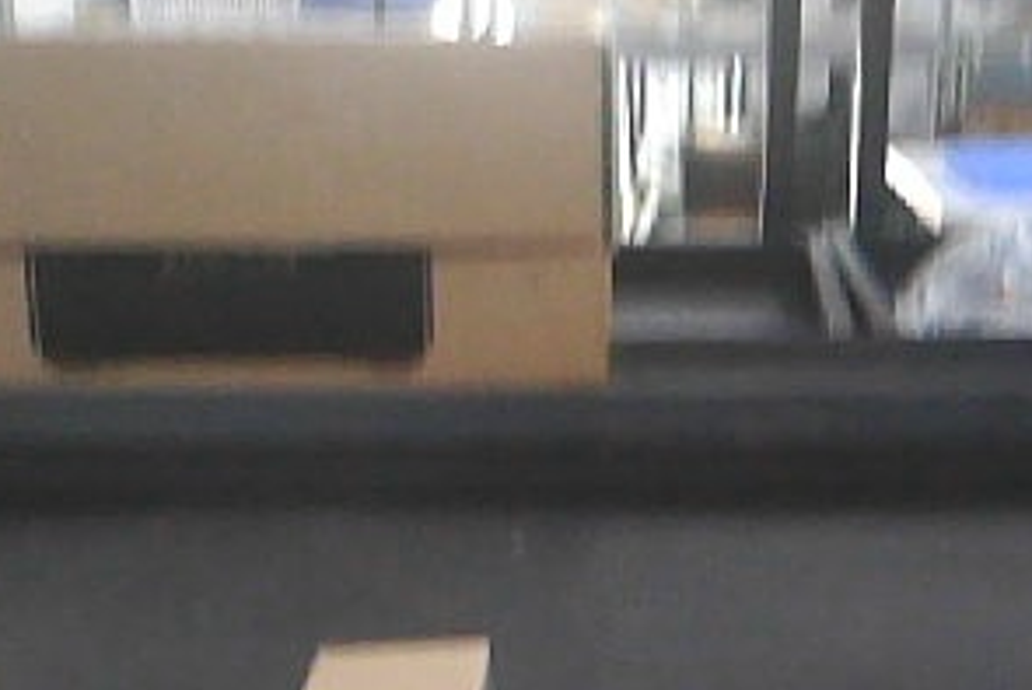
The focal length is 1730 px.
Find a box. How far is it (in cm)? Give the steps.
Location: (260, 208)
Edges: (220, 40), (220, 383)
Size in pixels = 383 - 40 = 343 px
Actual size ≈ 21.0 cm
Depth = focal length × actual size / size in pixels = 1730 × 21.0 / 343 = 105.9 cm
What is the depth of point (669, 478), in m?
1.077
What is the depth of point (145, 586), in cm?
95.8
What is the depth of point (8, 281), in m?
1.066
